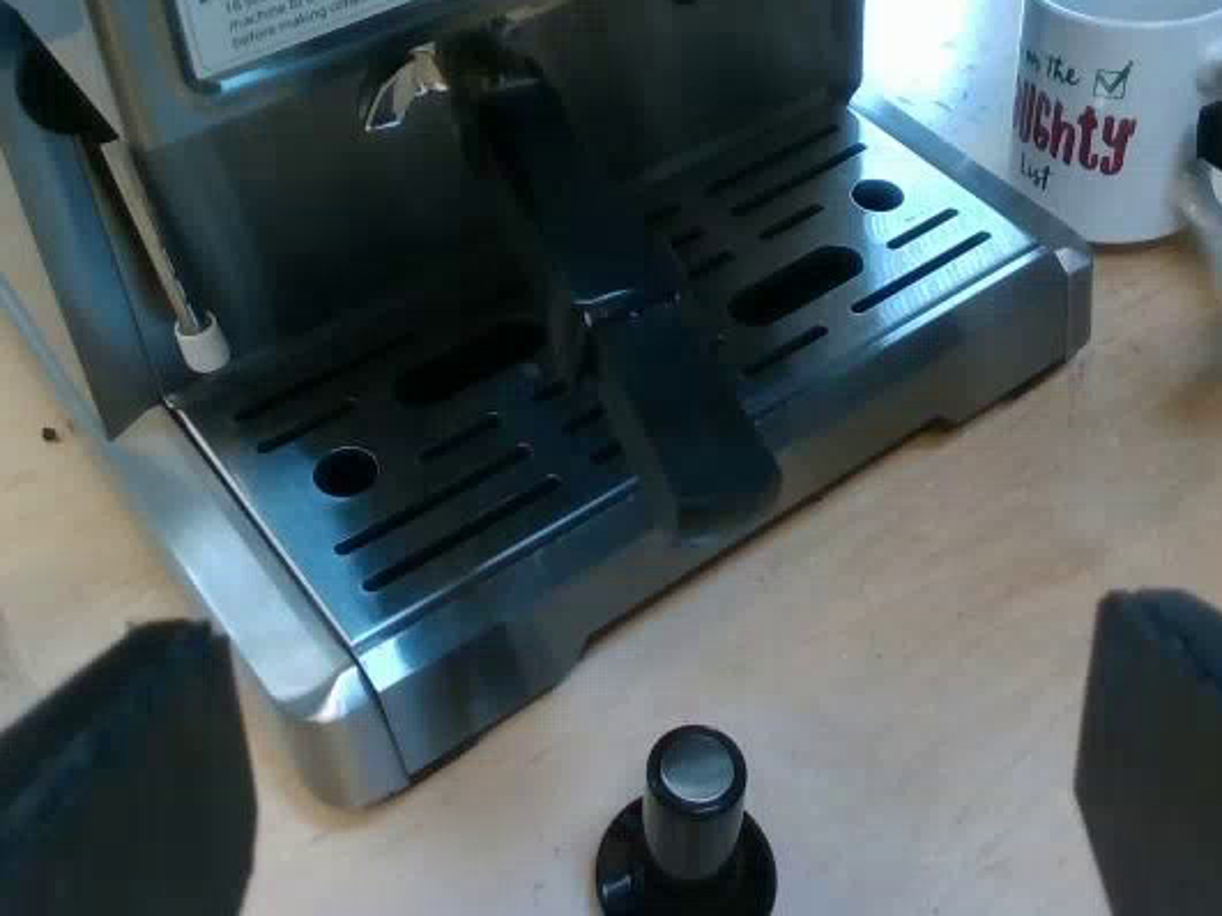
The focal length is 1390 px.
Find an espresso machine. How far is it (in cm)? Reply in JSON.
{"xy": [410, 169], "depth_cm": 43.3}
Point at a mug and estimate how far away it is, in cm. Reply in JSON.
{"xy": [1080, 134], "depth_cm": 53.3}
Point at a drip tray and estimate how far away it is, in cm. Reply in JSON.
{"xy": [447, 495], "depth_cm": 41.1}
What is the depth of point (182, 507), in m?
0.41
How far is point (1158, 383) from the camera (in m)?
0.52
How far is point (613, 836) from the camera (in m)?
0.39
